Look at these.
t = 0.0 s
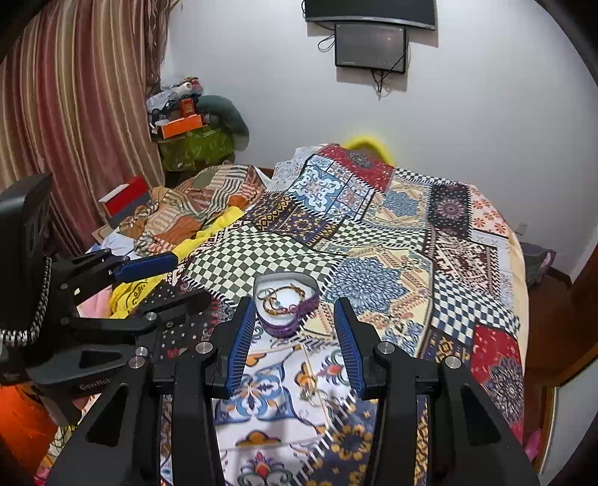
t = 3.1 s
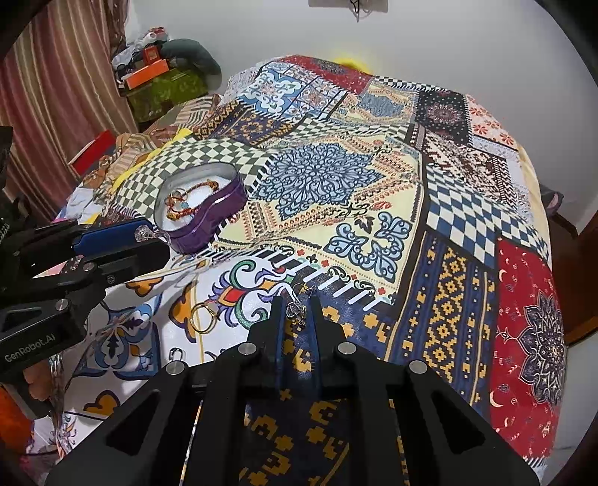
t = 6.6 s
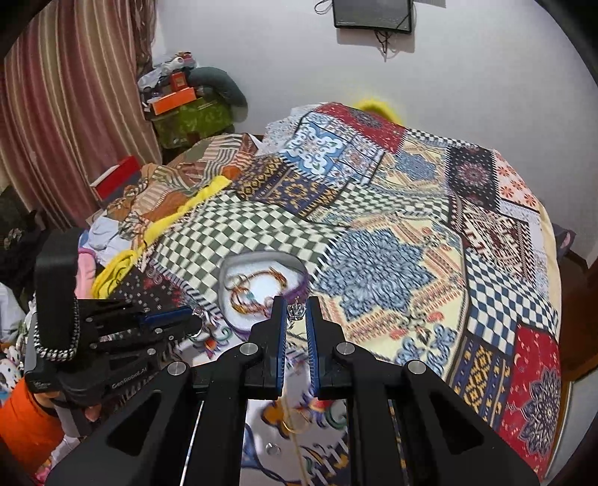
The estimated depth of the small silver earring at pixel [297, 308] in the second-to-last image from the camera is 0.129m.
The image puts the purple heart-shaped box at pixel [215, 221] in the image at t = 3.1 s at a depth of 0.215m.
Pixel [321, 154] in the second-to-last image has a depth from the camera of 0.257m.
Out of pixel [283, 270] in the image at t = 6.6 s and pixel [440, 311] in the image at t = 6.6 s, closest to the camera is pixel [440, 311] in the image at t = 6.6 s.
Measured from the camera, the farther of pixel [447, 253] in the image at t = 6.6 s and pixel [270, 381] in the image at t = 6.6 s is pixel [447, 253] in the image at t = 6.6 s.
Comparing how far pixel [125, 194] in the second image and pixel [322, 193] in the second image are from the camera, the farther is pixel [125, 194] in the second image.
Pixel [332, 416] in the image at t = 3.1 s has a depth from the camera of 0.088m.
